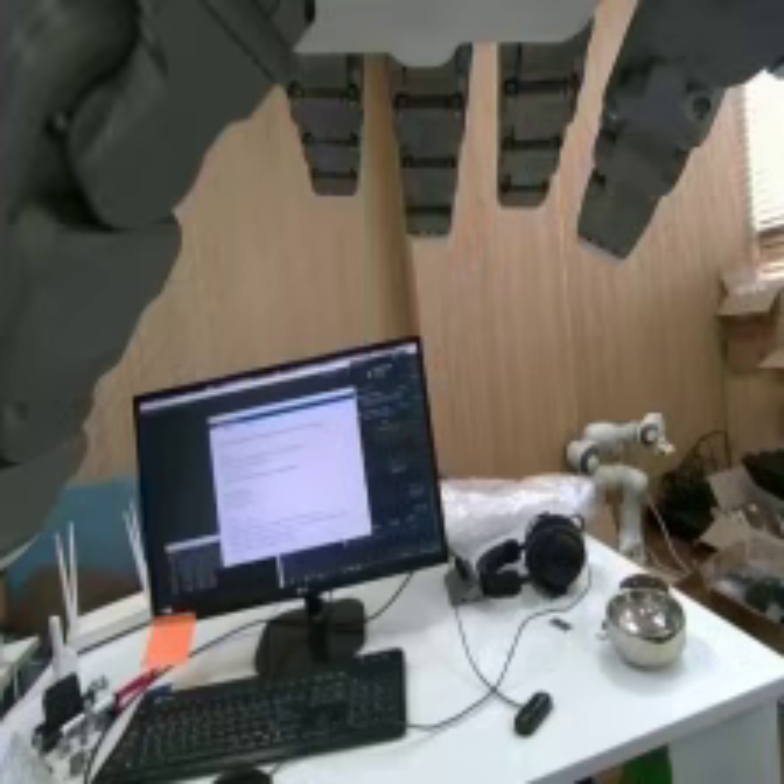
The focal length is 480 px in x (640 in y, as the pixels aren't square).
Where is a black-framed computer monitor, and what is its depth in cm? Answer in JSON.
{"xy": [292, 481], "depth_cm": 89.3}
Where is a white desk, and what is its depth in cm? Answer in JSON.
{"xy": [603, 708], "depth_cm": 64.2}
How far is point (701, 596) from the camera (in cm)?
189.1
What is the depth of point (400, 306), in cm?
270.7
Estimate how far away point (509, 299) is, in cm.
261.9
